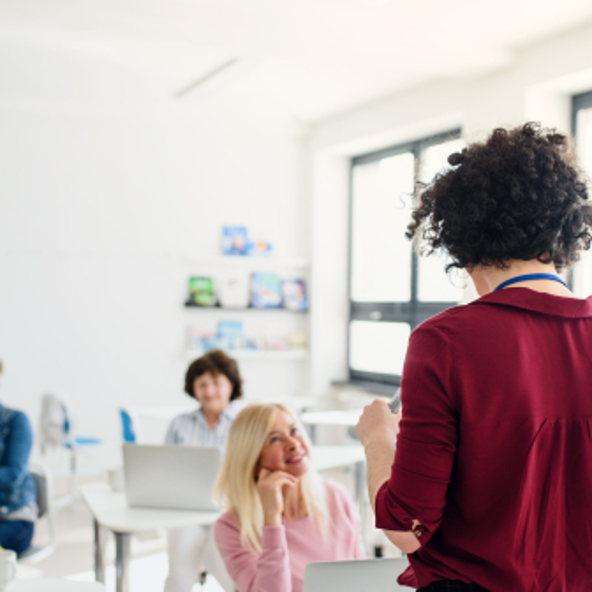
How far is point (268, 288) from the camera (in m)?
7.195
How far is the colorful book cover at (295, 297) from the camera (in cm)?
729.3
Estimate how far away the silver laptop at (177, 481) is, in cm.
285.4
